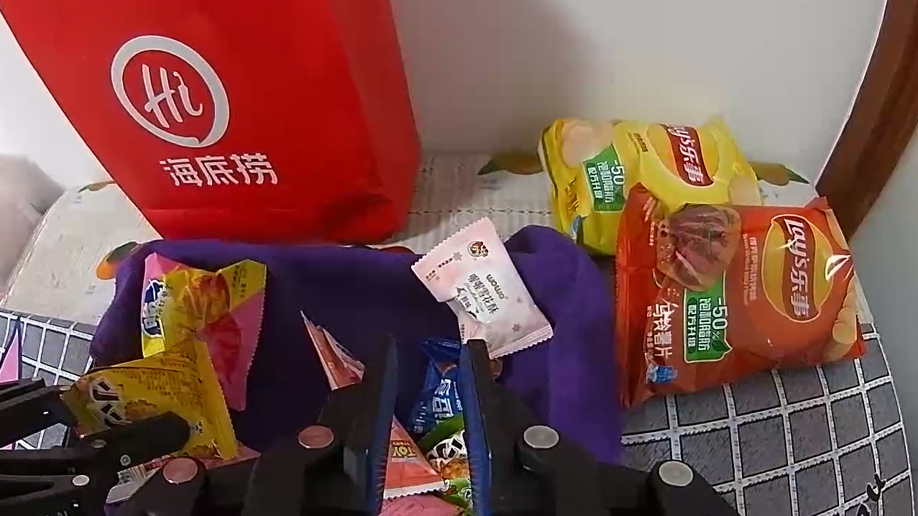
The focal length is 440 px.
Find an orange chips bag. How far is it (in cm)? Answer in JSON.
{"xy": [724, 294], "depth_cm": 20.3}
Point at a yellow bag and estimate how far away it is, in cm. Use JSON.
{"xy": [592, 161], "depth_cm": 27.4}
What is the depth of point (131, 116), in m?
0.23
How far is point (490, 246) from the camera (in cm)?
25.0
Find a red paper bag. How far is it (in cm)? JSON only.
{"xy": [209, 31], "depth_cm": 17.9}
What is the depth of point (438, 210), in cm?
34.2
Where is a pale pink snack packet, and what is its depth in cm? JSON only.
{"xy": [473, 274], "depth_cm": 24.3}
